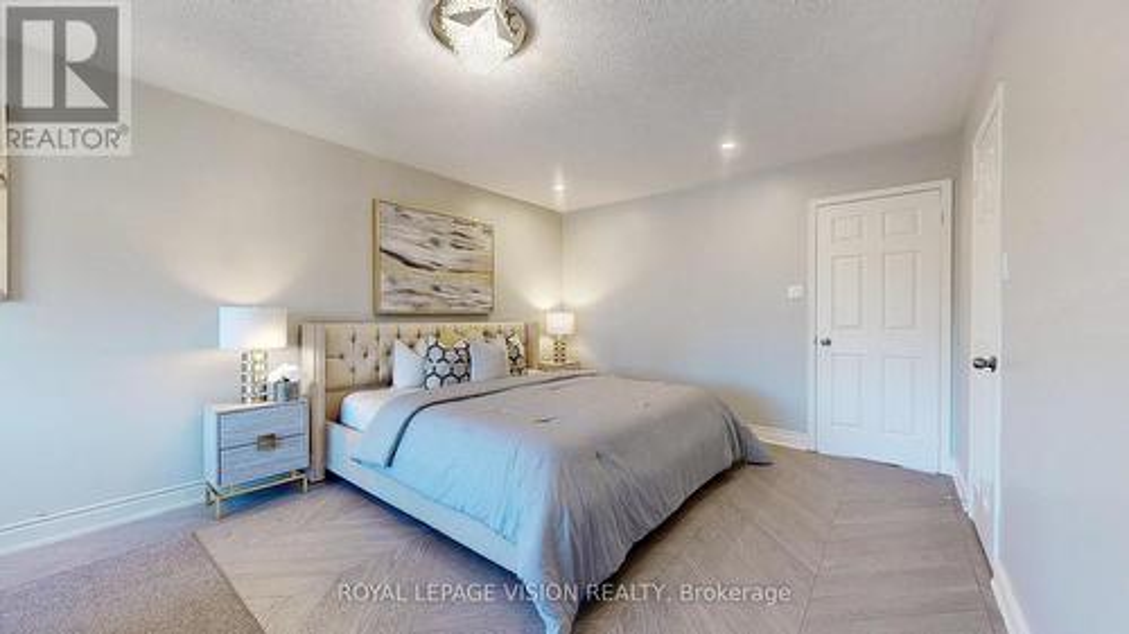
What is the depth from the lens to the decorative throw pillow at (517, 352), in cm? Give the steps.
Edge pixels: (513, 334), (519, 375)
Real size across the view ≈ 36.2 cm
Size in the image = sqrt((519 - 513)^2 + (375 - 334)^2) = 41 px
Focal length ≈ 450 px
Depth = focal length * real size / size in the image = 450 * 36.2 / 41 = 397.3 cm
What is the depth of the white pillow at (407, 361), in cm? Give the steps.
Edge pixels: (401, 340), (401, 389)
Real size across the view ≈ 35.6 cm
Size in the image = 389 - 340 = 49 px
Depth = focal length * real size / size in the image = 450 * 35.6 / 49 = 326.9 cm
